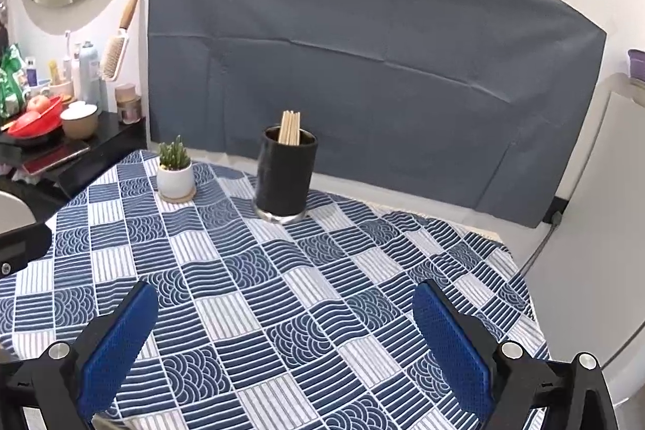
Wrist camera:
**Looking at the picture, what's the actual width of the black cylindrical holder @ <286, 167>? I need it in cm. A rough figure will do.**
10

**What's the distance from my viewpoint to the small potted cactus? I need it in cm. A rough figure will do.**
60

